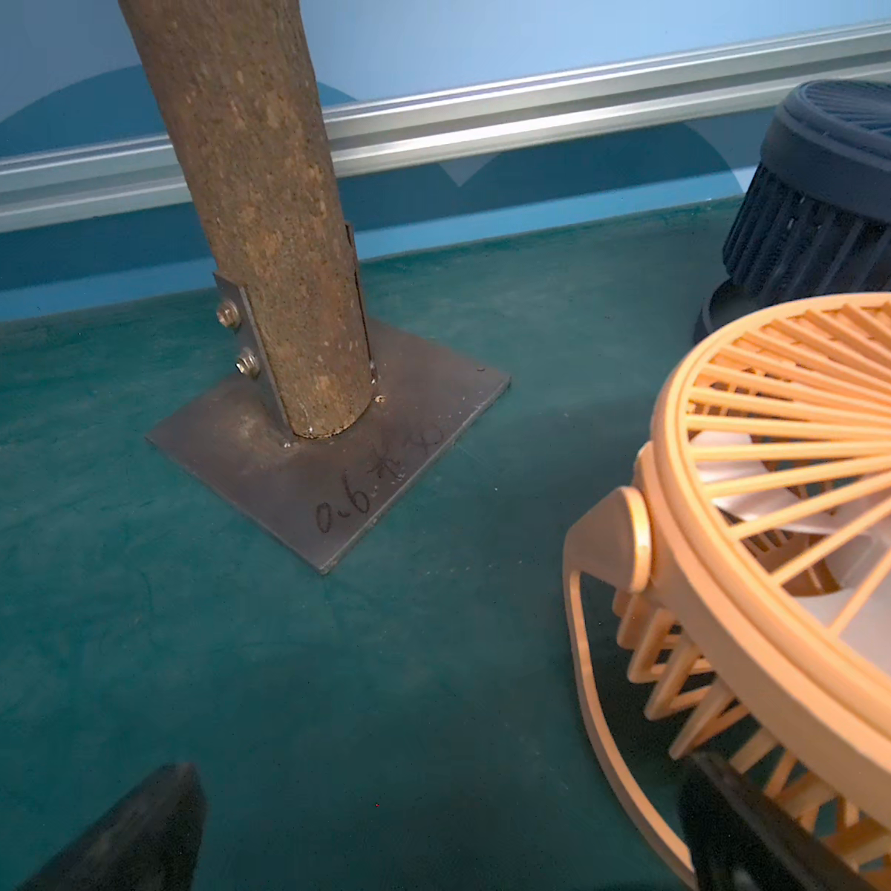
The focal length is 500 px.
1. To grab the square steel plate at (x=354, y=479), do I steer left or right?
Left
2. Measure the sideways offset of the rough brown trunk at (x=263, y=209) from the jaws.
Left 6.2 centimetres
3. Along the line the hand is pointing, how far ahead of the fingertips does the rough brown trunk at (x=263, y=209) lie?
13.3 centimetres
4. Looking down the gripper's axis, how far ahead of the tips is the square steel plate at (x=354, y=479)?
14.4 centimetres
